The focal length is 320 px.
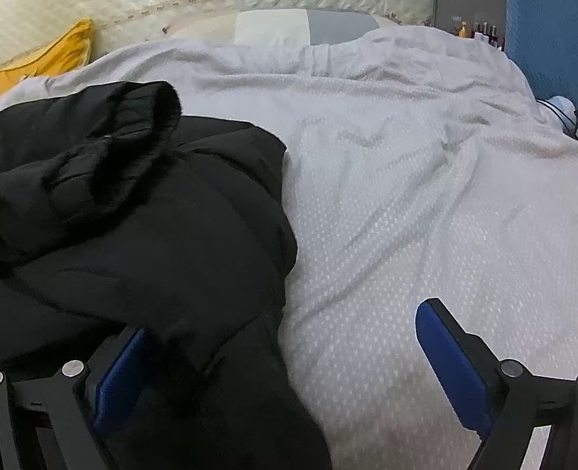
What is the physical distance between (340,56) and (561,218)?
1.403ft

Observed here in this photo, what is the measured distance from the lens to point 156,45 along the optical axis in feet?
1.644

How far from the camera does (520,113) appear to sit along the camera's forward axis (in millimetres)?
369

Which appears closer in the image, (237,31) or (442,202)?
(442,202)

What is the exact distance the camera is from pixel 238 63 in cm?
47.1

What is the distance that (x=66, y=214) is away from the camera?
11.8cm

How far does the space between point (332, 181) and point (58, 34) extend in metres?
1.194

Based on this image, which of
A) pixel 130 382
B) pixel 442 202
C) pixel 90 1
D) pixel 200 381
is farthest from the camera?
pixel 90 1

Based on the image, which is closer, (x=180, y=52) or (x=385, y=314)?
(x=385, y=314)

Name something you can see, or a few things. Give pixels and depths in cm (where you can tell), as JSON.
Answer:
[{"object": "ribbed cuff", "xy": [149, 109]}, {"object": "jacket", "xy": [86, 198], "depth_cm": 12.0}, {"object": "blue chair", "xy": [549, 20]}, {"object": "cover", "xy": [451, 187], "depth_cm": 27.1}]

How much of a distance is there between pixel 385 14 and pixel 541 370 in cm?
105.5

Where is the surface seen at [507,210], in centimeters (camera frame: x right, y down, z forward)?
(20.1, -1.9, 24.4)

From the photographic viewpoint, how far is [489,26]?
2.723 feet

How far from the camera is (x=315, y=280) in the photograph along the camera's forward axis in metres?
0.215

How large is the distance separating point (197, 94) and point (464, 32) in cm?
89.1

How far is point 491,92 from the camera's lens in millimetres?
428

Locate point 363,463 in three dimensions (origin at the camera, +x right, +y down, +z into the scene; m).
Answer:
(0.036, 0.115, 0.127)

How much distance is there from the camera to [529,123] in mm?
333
